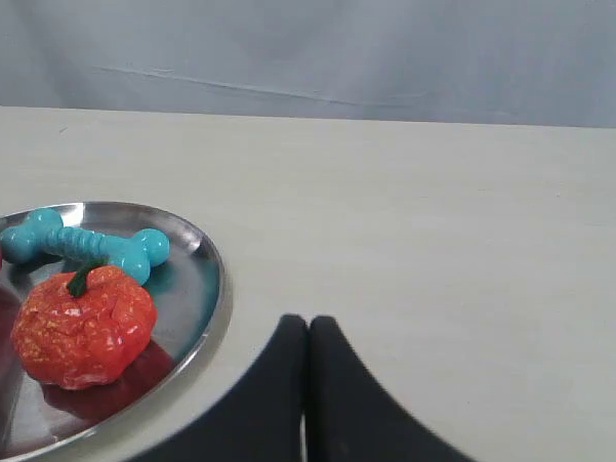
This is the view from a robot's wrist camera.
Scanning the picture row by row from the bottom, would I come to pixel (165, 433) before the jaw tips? yes
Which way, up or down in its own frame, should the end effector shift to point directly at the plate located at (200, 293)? down
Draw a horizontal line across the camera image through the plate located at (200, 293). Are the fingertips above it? no
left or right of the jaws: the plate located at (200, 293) left
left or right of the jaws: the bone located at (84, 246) left
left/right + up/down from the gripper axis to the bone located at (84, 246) 16.6 centimeters to the left, then 8.3 centimeters down
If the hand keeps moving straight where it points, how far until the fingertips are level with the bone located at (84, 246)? 27.3 centimeters
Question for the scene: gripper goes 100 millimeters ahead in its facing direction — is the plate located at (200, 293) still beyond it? yes
